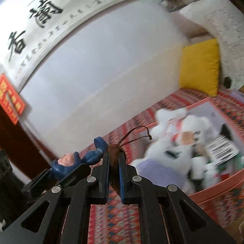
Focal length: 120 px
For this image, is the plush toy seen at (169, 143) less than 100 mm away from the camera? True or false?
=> False.
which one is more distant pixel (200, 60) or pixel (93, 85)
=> Pixel (93, 85).
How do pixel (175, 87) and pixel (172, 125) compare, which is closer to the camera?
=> Pixel (172, 125).
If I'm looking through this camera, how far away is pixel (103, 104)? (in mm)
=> Around 898 mm.
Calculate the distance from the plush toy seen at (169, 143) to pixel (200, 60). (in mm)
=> Around 633 mm.
